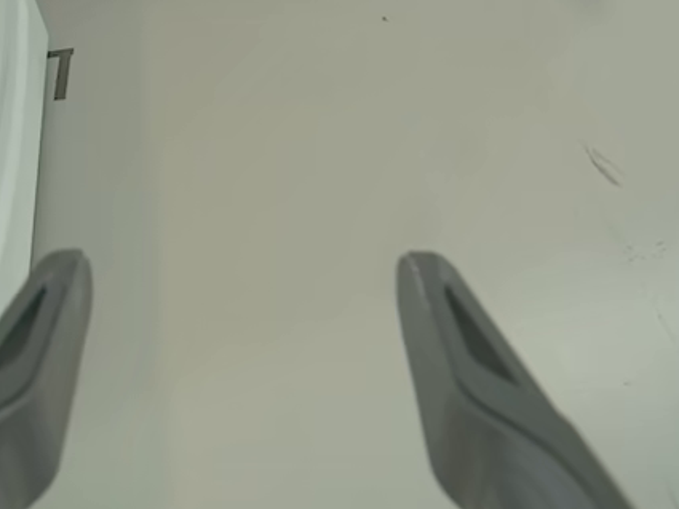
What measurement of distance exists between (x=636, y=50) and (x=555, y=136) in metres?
0.138

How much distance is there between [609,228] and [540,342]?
114 mm

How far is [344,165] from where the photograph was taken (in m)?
0.639

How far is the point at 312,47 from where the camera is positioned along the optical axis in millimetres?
734

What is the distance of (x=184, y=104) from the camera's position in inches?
27.10

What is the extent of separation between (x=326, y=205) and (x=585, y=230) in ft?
0.607

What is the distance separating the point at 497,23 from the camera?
29.52 inches

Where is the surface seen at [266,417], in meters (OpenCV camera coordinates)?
(-0.046, 0.102, 0.500)

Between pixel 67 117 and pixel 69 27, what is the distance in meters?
0.142

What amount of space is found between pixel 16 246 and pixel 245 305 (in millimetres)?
168

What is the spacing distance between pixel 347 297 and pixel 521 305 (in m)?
0.115

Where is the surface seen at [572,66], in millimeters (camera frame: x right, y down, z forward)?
(200, -164, 708)

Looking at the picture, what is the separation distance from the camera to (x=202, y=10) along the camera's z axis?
776 mm

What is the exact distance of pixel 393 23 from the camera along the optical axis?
752 mm

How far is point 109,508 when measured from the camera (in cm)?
46.3

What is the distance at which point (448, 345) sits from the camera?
9.0 centimetres

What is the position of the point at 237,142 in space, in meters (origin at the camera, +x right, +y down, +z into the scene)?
(-0.086, -0.095, 0.658)

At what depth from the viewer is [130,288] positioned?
22.15 inches
